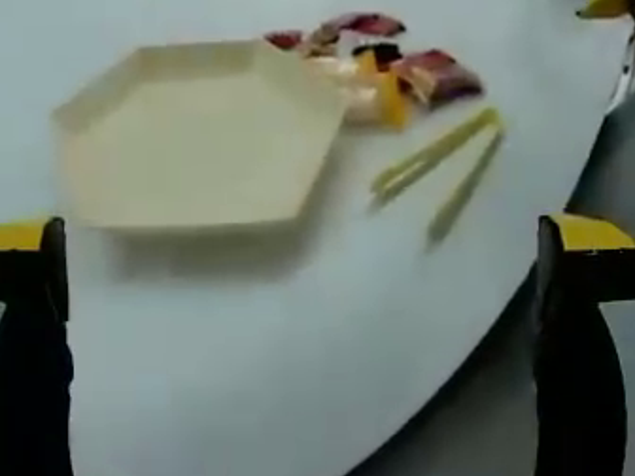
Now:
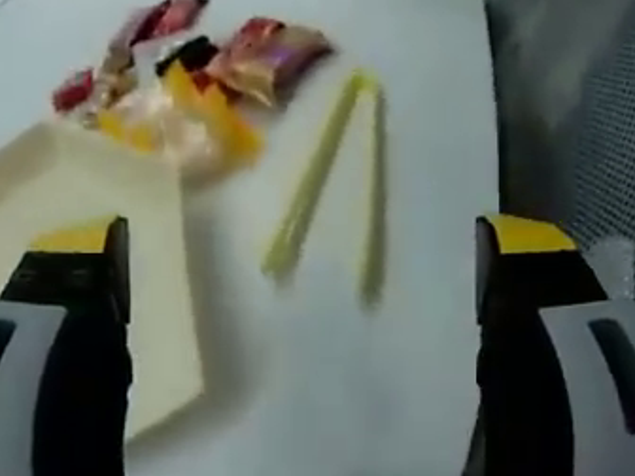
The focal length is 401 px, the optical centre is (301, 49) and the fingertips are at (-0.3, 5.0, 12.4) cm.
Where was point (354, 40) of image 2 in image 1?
[498, 92]
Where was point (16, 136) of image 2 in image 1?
[224, 41]
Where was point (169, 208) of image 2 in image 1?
[326, 124]
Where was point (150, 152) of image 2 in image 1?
[333, 84]
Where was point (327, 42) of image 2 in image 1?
[480, 84]
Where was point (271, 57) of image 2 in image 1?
[439, 73]
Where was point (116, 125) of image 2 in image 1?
[309, 68]
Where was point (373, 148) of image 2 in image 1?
[480, 158]
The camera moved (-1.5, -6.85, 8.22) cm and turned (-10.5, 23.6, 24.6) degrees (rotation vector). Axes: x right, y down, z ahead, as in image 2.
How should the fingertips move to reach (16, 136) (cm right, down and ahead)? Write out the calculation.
Match in image 1: (224, 41)
Lens distortion: too large to triangulate
Estimated depth: about 21.2 cm
Right of the camera: about -18.9 cm
Down from the camera: about 5.8 cm
From the fingertips = (right, down, depth) - fingertips = (-18.9, 5.8, 21.2) - (-0.3, 5.0, 12.4) = (-18.6, 0.8, 8.8) cm
Between the fingers? no
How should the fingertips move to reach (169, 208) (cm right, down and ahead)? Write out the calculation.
Match in image 1: (326, 124)
Lens distortion: too large to triangulate
Estimated depth: about 19.4 cm
Right of the camera: about -7.1 cm
Down from the camera: about 8.5 cm
From the fingertips = (right, down, depth) - fingertips = (-7.1, 8.5, 19.4) - (-0.3, 5.0, 12.4) = (-6.8, 3.5, 7.0) cm
Between the fingers? no
